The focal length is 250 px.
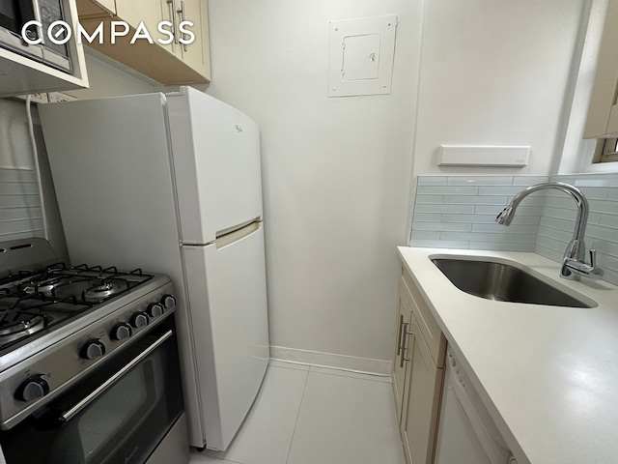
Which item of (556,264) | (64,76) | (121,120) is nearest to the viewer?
(64,76)

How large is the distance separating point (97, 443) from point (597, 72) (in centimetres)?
229

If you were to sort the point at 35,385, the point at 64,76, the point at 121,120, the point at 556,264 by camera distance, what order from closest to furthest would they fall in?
1. the point at 35,385
2. the point at 64,76
3. the point at 121,120
4. the point at 556,264

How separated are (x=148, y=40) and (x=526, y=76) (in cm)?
176

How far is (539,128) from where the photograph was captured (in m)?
1.27

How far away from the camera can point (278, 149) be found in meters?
1.57

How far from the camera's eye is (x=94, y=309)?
69 centimetres

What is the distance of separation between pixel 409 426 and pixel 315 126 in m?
1.60

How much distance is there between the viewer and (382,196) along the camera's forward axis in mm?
1521

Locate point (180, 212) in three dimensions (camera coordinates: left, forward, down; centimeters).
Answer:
(49, 95, -8)

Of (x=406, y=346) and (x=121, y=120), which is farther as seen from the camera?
(x=406, y=346)

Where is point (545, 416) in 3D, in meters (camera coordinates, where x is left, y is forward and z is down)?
(-0.38, 0.41, 0.30)

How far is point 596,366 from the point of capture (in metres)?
0.52

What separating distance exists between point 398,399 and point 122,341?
135 cm

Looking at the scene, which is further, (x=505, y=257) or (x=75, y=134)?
(x=505, y=257)

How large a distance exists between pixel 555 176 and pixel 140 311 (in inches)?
75.8

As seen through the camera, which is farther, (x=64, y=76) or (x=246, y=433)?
(x=246, y=433)

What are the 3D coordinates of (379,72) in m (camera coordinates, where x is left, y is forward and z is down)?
(-0.39, 1.39, -0.89)

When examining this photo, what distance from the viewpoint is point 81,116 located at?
3.09 ft

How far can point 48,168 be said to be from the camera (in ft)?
3.56

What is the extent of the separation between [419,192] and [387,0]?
1.03 metres

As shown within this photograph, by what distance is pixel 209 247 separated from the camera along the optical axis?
98cm

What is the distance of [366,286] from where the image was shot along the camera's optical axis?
1.64 m
